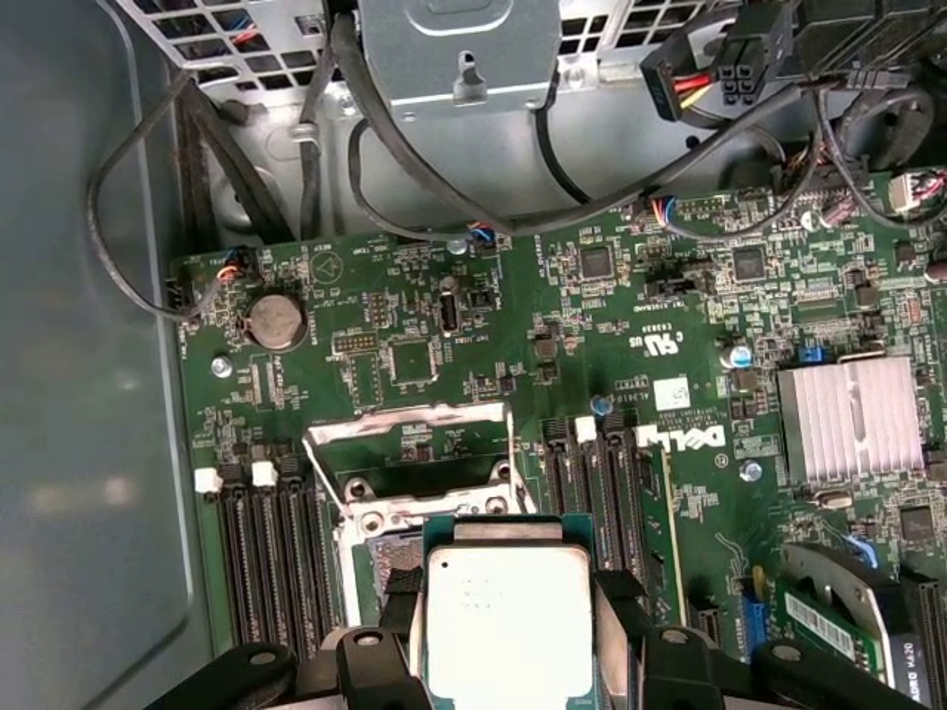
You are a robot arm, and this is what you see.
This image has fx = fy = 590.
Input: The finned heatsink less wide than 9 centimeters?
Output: Yes
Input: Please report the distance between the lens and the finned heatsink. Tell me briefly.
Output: Looking through the camera, the finned heatsink is about 21.0 centimeters away.
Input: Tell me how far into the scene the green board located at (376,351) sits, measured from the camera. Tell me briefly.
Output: In this image, the depth of the green board located at (376,351) is roughly 22.3 centimeters.
